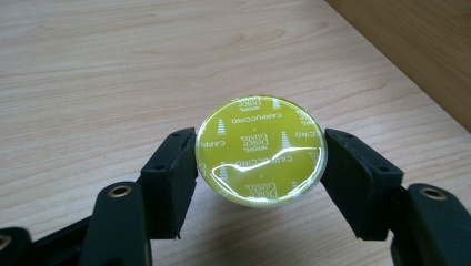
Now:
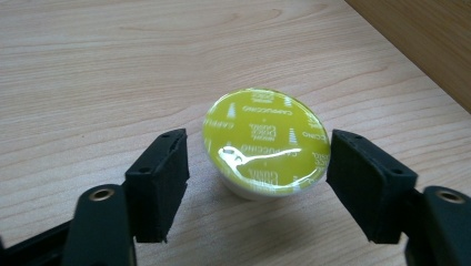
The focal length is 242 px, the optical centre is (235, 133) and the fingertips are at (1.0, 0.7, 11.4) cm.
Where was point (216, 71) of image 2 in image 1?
[223, 92]
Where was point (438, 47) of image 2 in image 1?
[433, 65]
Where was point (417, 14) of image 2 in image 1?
[412, 35]
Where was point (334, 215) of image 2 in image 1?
[336, 229]
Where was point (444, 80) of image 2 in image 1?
[440, 96]
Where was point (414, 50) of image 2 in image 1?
[411, 68]
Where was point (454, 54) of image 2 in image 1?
[448, 73]
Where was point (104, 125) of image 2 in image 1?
[124, 146]
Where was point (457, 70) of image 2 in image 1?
[451, 88]
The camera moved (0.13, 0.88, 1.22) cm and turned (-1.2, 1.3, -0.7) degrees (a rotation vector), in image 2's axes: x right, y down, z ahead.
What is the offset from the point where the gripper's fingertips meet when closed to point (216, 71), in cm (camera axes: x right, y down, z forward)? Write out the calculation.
Match in image 1: (223, 92)
Lens distortion: small
Without the rotation = (223, 92) rotated by (1.2, -1.3, 0.7) degrees = (218, 87)
Shift in y = 87 − 71 = 16 px
Pixels from centre = 87 − 133 = -46 px
Depth = (focal length × move down − pixels from centre × move ahead) / shift = (242 × 0.88 − (-46) × 1.22) / 16 = (212.96 − (-56.12)) / 16 = 269.08 / 16 = 16.8 cm
Right of the camera = (x − centre x) × depth / focal length = (216 − 235) × 16.8 / 242 = -1.3 cm
Down from the camera = (y − centre y) × depth / focal length = (71 − 133) × 16.8 / 242 = -4.3 cm
From the fingertips = (right, down, depth) − fingertips = (-1.3, -4.3, 16.8) − (1.0, 0.7, 11.4) = (-2.3, -5.0, 5.4) cm
Would the fingertips close on that exact spot? no
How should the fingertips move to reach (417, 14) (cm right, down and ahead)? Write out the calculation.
Match in image 1: (412, 35)
Lens distortion: small
Without the rotation = (412, 35) rotated by (1.2, -1.3, 0.7) degrees = (406, 33)
Shift in y = 33 − 14 = 19 px
Pixels from centre = 33 − 133 = -100 px
Depth = (focal length × move down − pixels from centre × move ahead) / shift = (242 × 0.88 − (-100) × 1.22) / 19 = (212.96 − (-122)) / 19 = 334.96 / 19 = 17.6 cm
Right of the camera = (x − centre x) × depth / focal length = (417 − 235) × 17.6 / 242 = 13.2 cm
Down from the camera = (y − centre y) × depth / focal length = (14 − 133) × 17.6 / 242 = -8.7 cm
From the fingertips = (right, down, depth) − fingertips = (13.2, -8.7, 17.6) − (1.0, 0.7, 11.4) = (12.2, -9.4, 6.2) cm
Would the fingertips close on that exact spot? no
